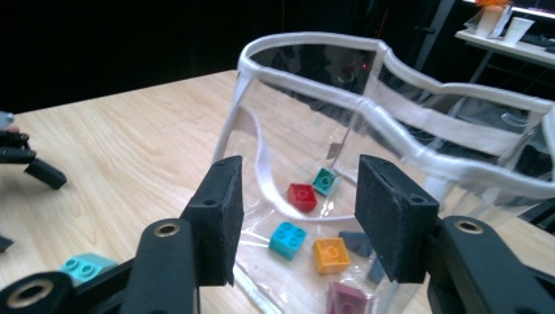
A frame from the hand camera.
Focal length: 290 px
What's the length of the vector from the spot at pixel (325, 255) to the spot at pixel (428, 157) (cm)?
19.2 centimeters
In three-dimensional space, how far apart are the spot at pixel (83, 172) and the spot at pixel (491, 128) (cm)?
48.7 centimeters
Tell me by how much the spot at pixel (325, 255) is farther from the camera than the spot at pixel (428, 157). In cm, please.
16.0 centimeters
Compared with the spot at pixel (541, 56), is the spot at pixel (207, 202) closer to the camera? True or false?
true
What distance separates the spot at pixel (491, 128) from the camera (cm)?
28.5 centimeters
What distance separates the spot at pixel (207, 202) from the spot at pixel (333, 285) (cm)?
26.2 centimeters
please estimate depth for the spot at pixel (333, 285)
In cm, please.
29.2 centimeters
